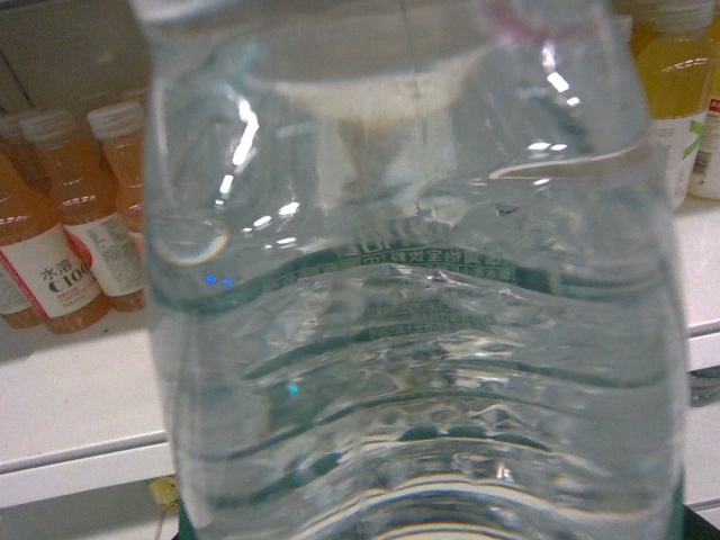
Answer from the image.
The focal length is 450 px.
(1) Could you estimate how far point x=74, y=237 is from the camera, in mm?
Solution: Its depth is about 418 mm.
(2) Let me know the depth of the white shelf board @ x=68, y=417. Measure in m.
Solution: Its depth is about 0.357 m.
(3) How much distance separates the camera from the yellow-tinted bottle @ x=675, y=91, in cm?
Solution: Maybe 37.8 cm.
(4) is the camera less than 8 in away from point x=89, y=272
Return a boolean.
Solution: False
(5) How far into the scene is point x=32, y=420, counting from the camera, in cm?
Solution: I'd estimate 36.1 cm.
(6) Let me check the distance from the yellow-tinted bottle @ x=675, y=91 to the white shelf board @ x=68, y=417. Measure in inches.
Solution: It's about 22.5 in.
